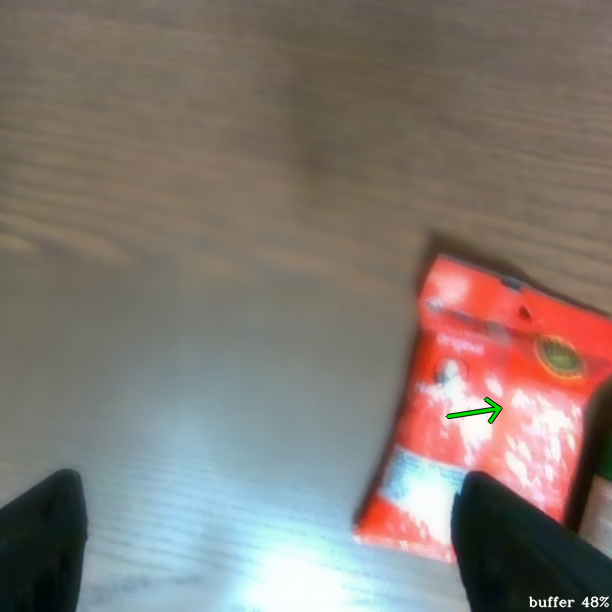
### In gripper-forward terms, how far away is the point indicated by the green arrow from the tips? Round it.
The along-axis distance from the fingertips to the point indicated by the green arrow works out to 0.16 m.

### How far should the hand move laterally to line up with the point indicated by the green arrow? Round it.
Lining my fingers up with the point indicated by the green arrow takes a sideways move of 0.12 m to the right.

